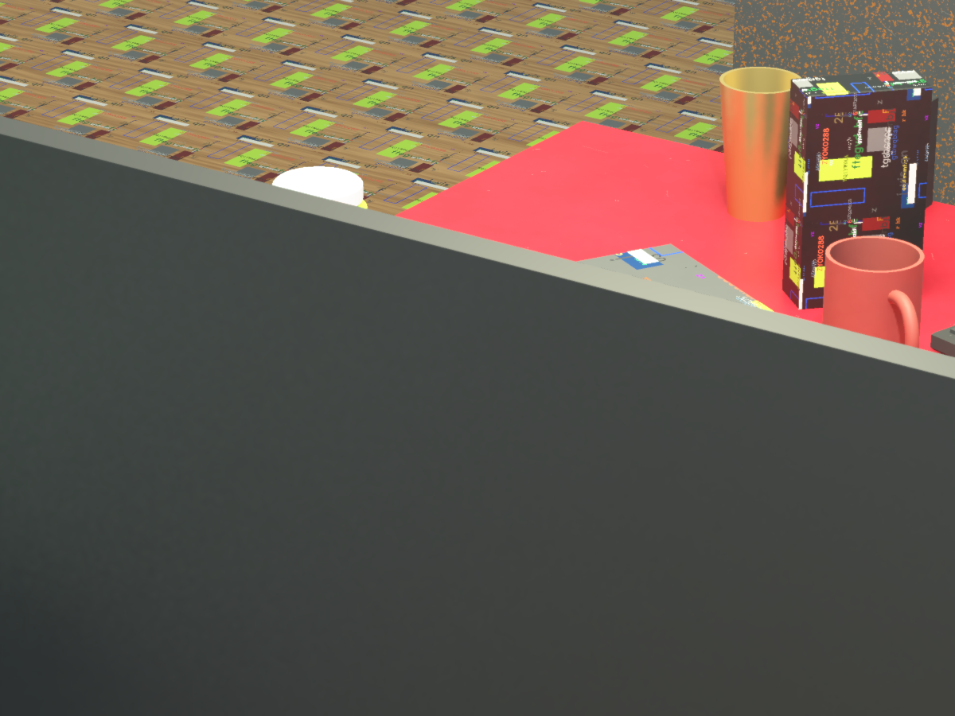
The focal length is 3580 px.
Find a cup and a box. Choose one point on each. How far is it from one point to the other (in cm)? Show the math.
Cup: pixel (756, 141), depth: about 278.8 cm
Box: pixel (852, 169), depth: about 261.9 cm
Difference in the image plane: about 6.5 cm
Depth difference = 278.8 - 261.9 = 16.9 cm
Straight-line distance = sqrt(difference in the image plane^2 + depth difference^2) = sqrt(6.5^2 + 16.9^2) = 18.1 cm
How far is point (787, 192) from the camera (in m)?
2.656
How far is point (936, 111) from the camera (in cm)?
282.4
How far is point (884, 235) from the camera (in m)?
2.647
